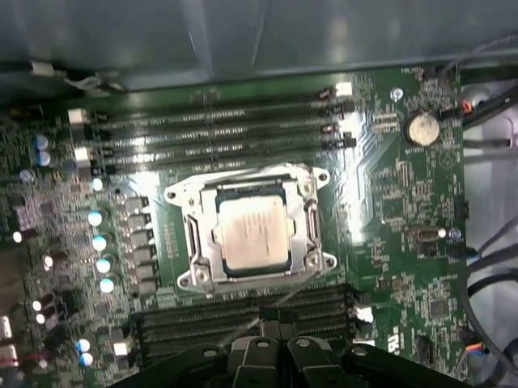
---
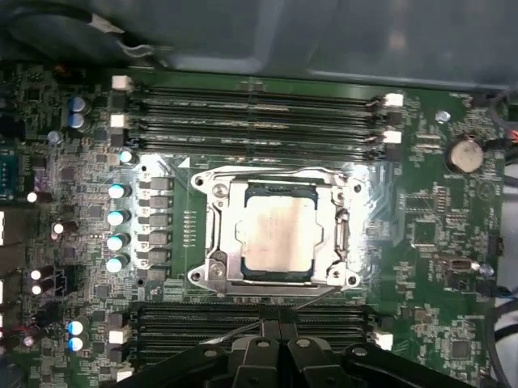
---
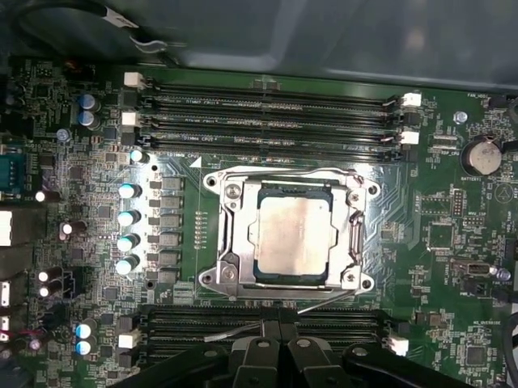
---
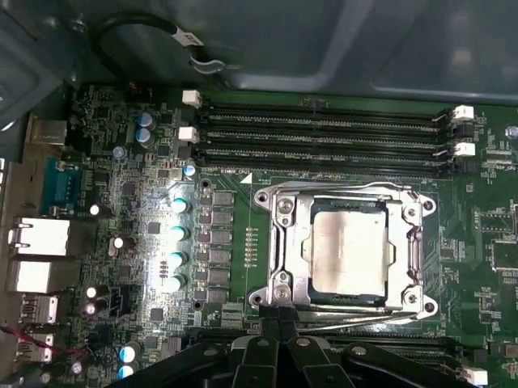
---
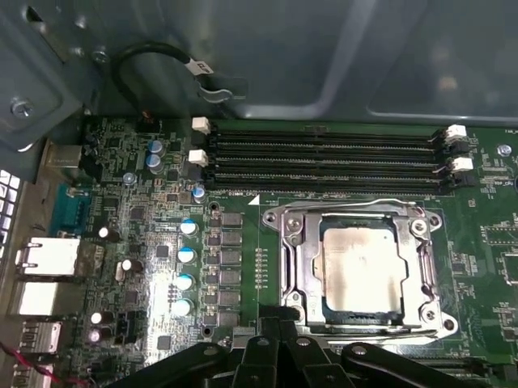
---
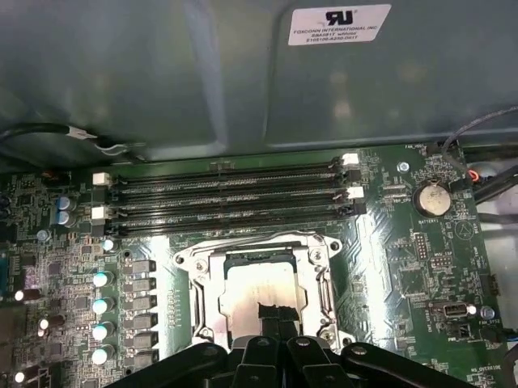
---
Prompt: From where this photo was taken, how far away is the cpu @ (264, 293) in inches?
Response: about 7.3 inches

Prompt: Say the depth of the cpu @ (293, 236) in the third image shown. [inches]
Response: about 7.1 inches

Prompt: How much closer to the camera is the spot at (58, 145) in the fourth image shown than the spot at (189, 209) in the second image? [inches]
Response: 1.1 inches

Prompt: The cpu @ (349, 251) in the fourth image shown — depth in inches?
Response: about 6.8 inches

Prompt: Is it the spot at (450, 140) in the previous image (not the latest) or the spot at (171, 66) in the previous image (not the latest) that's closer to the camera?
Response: the spot at (171, 66) in the previous image (not the latest)

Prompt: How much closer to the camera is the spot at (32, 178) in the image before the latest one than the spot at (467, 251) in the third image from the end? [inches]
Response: 1.1 inches

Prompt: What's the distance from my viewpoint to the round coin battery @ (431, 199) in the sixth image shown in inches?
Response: about 7.9 inches

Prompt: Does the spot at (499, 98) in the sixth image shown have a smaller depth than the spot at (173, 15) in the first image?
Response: no

